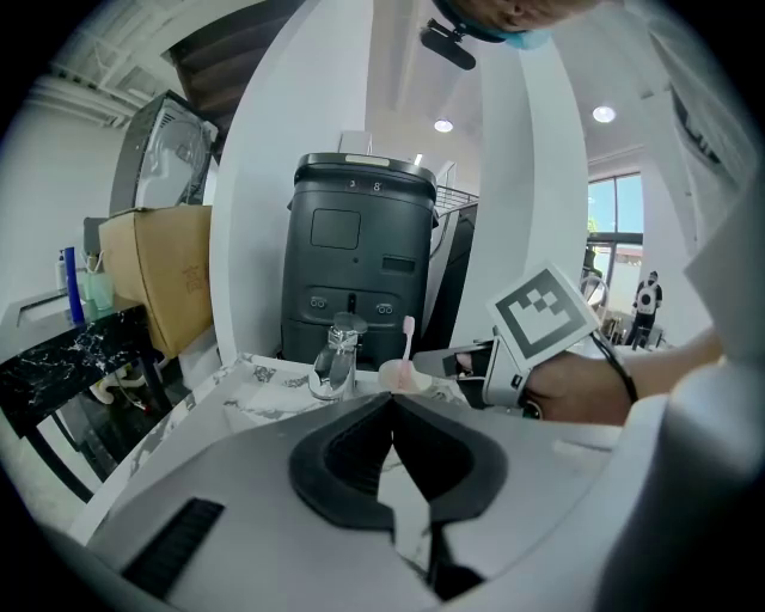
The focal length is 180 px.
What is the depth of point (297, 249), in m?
0.563
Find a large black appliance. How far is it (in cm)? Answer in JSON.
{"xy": [362, 220], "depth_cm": 54.9}
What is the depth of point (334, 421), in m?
0.069
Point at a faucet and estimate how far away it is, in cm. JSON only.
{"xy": [341, 371], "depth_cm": 18.6}
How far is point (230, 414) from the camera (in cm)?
22.0
